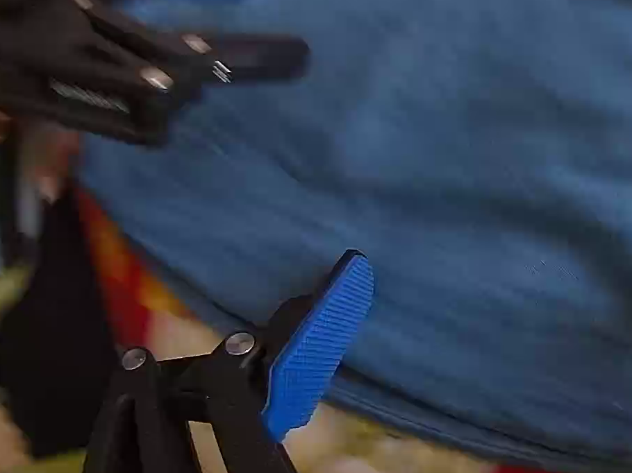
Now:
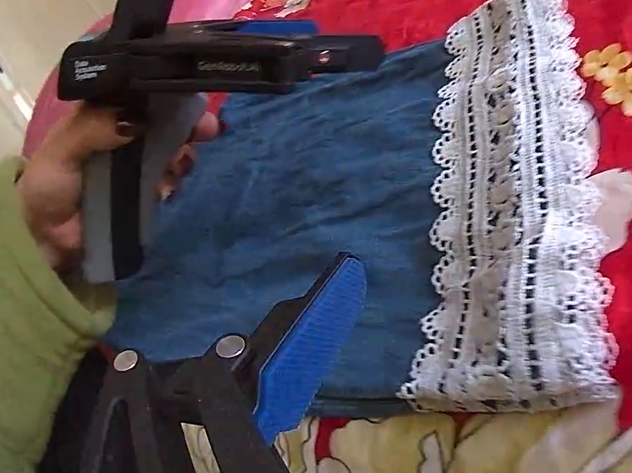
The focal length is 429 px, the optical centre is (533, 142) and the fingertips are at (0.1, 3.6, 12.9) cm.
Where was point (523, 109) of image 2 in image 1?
out of view
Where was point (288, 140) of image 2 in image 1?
[486, 16]
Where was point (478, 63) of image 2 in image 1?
out of view
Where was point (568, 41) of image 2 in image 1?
out of view
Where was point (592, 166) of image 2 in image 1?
out of view
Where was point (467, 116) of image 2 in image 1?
out of view
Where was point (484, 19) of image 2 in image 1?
out of view
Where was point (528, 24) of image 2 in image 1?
out of view
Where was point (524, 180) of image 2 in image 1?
out of view
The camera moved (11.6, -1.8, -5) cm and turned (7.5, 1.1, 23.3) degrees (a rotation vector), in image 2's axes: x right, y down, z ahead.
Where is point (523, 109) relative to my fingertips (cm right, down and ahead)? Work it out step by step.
In image 1: out of view, so can't triangulate
Estimated depth ≈ 18.0 cm
Right of the camera = (x − centre x) × depth ÷ focal length = (523 − 533) × 18.0 ÷ 429 = -0.4 cm
Down from the camera = (y − centre y) × depth ÷ focal length = (109 − 142) × 18.0 ÷ 429 = -1.4 cm
From the fingertips = (right, down, depth) − fingertips = (-0.4, -1.4, 18.0) − (0.1, 3.6, 12.9) = (-0.5, -5.0, 5.1) cm
Would closing now pinch that exact spot? no
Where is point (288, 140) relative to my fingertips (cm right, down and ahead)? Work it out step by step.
In image 1: (486, 16)
Lens distortion: too large to triangulate
Estimated depth ≈ 24.1 cm
Right of the camera ≈ -15.6 cm
Down from the camera ≈ -0.2 cm
From the fingertips = (right, down, depth) − fingertips = (-15.6, -0.2, 24.1) − (0.1, 3.6, 12.9) = (-15.7, -3.8, 11.2) cm
Would closing now pinch that exact spot? no
